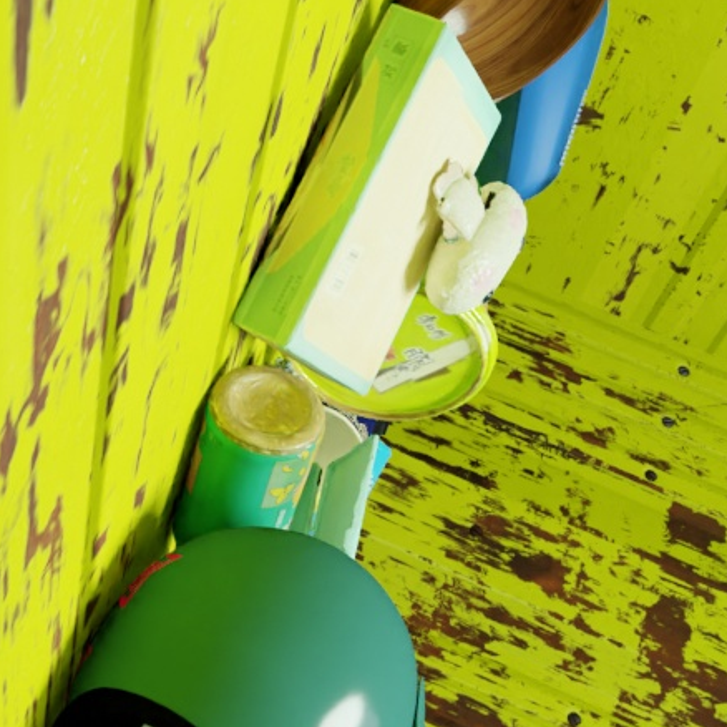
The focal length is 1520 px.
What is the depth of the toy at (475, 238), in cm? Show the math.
Endpoints: (458, 162), (447, 314)
Physical size ≈ 9.0 cm
Size in the image = sqrt((458 - 447)^2 + (314 - 162)^2) = 152 px
Depth = focal length * physical size / size in the image = 1520 * 9.0 / 152 = 90.0 cm
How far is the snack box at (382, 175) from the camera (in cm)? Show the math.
Endpoints: (451, 27), (288, 357)
Physical size ≈ 21.1 cm
Size in the image = sqrt((451 - 288)^2 + (357 - 27)^2) = 368 px
Depth = focal length * physical size / size in the image = 1520 * 21.1 / 368 = 87.2 cm
